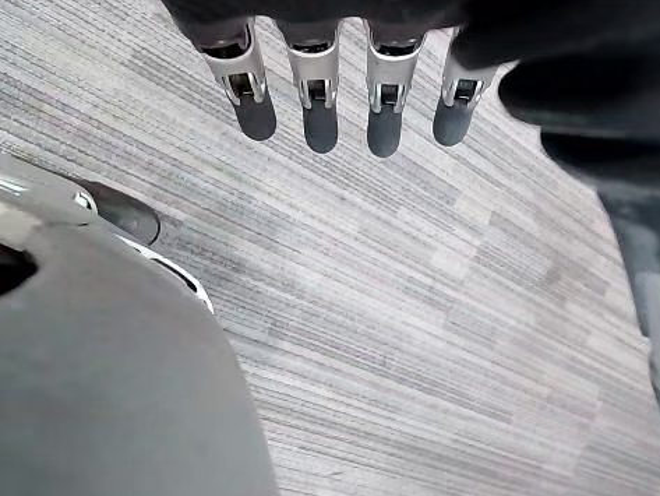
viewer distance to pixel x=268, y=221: 58.3 cm
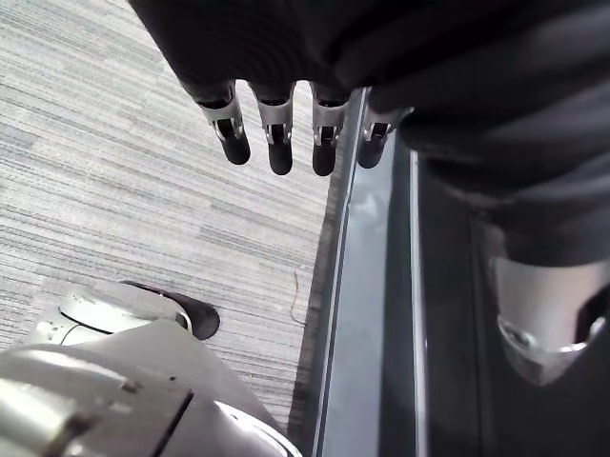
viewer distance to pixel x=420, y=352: 50.3 cm
